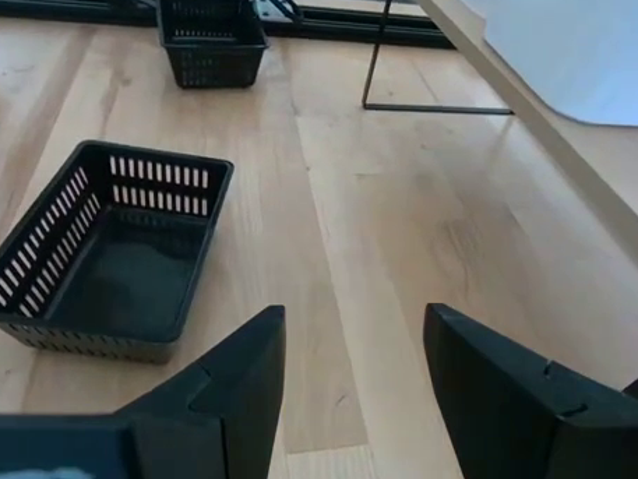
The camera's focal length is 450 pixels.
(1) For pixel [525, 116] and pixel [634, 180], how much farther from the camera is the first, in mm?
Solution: 49 mm
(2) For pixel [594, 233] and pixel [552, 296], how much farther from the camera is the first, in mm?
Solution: 63 mm
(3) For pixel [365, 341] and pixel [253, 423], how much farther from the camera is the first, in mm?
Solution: 231 mm
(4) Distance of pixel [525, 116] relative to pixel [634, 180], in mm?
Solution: 71 mm
